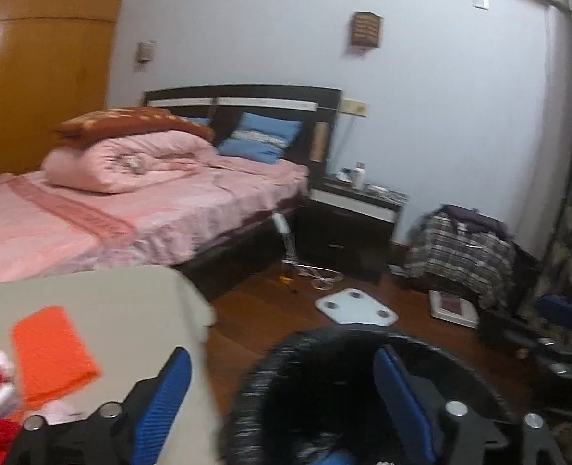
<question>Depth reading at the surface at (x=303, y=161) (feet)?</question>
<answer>6.0 feet.</answer>
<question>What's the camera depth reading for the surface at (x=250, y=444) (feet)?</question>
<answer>0.6 feet.</answer>
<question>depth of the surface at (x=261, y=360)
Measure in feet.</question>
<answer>0.9 feet.</answer>
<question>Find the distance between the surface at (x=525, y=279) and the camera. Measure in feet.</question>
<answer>3.9 feet.</answer>
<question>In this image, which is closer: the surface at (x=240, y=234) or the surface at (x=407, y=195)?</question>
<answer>The surface at (x=240, y=234).</answer>
